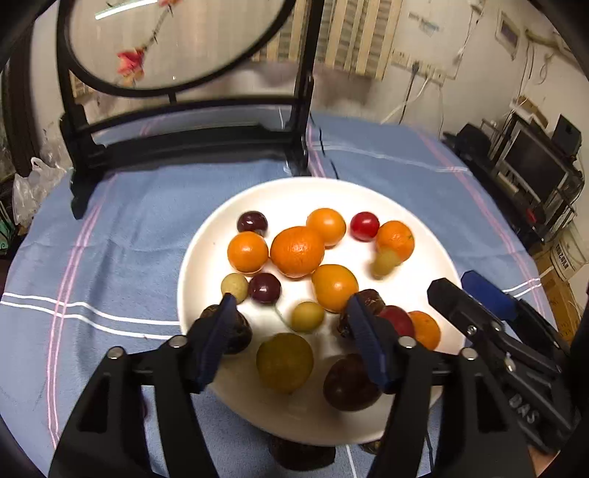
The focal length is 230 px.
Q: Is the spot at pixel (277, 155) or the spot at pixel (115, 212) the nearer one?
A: The spot at pixel (115, 212)
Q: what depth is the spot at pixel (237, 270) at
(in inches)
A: Approx. 7.0 in
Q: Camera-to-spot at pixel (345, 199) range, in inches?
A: Approx. 9.9 in
